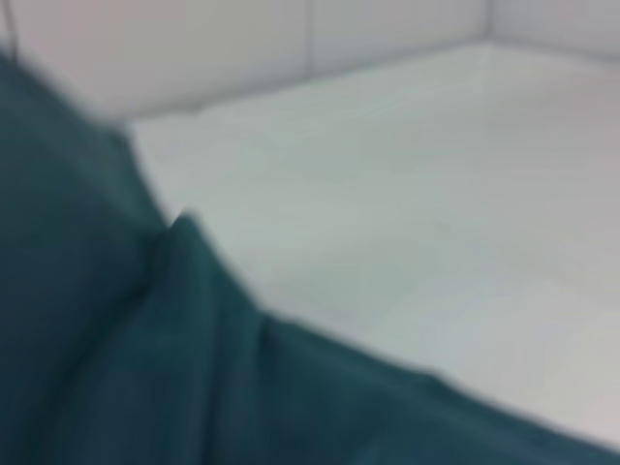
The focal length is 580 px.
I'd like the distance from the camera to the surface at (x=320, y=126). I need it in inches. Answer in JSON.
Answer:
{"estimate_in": 28.2}
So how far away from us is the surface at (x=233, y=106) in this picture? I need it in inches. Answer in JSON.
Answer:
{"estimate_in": 31.9}
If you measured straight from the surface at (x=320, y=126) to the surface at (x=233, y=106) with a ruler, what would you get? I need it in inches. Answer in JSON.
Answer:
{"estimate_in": 6.2}
